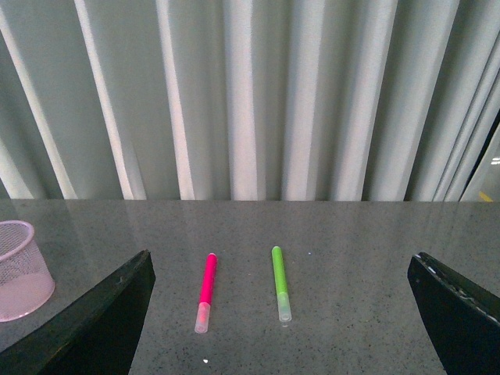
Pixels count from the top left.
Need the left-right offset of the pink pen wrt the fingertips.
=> left 6.9 cm
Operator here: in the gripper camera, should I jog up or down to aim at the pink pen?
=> down
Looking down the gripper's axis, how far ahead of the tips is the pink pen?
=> 25.2 cm
